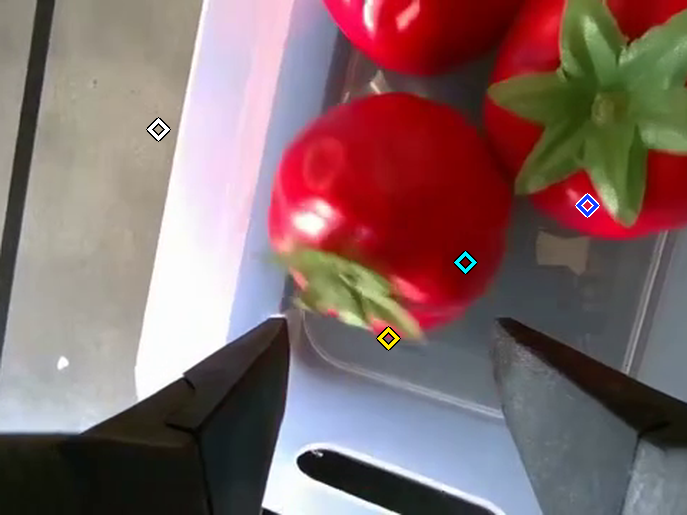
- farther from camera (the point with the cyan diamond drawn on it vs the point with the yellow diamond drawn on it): the point with the yellow diamond drawn on it
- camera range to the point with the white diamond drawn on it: 49.8 inches
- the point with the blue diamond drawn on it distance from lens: 4.2 inches
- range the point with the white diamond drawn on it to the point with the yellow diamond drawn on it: 50.0 inches
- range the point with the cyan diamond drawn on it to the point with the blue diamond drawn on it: 1.3 inches
